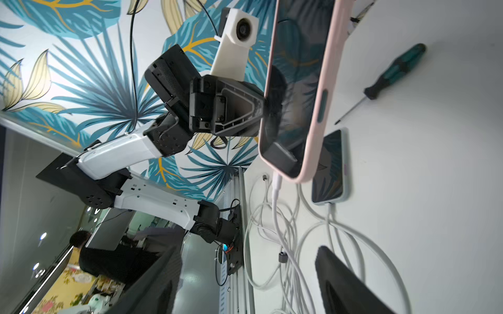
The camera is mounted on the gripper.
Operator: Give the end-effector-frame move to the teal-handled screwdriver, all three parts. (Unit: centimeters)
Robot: 26.3 centimetres to the right, then 8.3 centimetres up, then 27.1 centimetres forward
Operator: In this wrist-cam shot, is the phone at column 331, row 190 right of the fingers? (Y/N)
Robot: Y
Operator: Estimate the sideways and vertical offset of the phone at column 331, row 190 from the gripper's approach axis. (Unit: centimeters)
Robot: 15.3 centimetres to the right, then 11.4 centimetres down
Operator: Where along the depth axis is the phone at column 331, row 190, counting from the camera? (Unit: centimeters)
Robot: Roughly 32.7 centimetres
